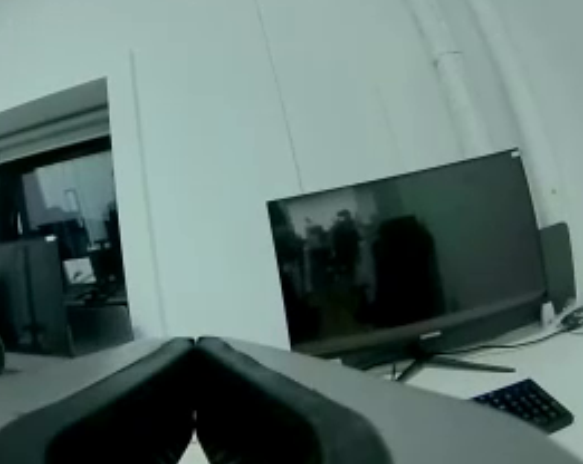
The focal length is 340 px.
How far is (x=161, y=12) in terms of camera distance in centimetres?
102.6

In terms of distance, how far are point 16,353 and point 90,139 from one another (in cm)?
89.1

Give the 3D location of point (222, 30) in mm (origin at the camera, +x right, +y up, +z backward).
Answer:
(-211, 702, -1036)

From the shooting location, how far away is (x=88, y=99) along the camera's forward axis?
1.091 meters

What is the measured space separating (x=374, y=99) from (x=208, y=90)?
53.8 centimetres

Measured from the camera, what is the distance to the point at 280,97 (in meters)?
1.039

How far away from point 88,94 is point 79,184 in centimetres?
38.8

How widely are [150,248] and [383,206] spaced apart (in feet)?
2.212

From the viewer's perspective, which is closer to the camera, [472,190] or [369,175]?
[472,190]

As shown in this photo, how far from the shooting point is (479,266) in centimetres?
79.5

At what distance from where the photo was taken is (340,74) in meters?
1.054

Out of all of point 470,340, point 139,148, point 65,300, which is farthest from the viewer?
point 139,148

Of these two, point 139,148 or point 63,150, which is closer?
point 139,148

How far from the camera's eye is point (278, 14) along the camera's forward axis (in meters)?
1.049

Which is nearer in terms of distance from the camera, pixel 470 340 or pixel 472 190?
pixel 472 190

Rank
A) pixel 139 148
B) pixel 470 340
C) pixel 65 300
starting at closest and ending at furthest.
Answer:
pixel 65 300
pixel 470 340
pixel 139 148

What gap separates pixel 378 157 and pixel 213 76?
59.2 cm

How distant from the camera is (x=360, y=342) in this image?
0.793 m

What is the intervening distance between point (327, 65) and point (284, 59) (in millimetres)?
142

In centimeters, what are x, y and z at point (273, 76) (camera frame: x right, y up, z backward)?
(-4.1, 50.1, -104.0)

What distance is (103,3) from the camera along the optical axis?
101.6cm

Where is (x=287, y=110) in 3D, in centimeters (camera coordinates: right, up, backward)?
(-0.3, 38.0, -103.8)

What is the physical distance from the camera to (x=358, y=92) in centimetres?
105.6
